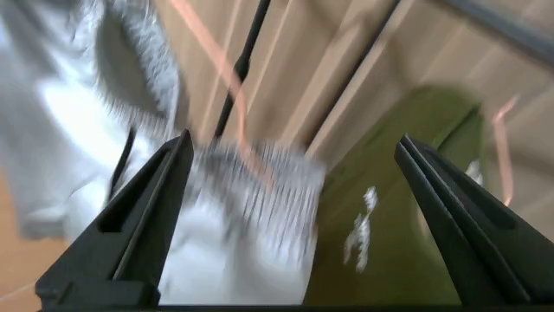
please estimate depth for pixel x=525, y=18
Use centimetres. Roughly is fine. Around 37 cm
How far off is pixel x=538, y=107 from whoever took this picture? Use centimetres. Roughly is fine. Around 42 cm
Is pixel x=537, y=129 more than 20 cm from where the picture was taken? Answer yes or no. Yes
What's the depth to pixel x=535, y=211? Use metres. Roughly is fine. Around 0.49 m
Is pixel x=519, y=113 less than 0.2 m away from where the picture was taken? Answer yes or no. No
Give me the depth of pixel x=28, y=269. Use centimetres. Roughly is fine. Around 87 cm
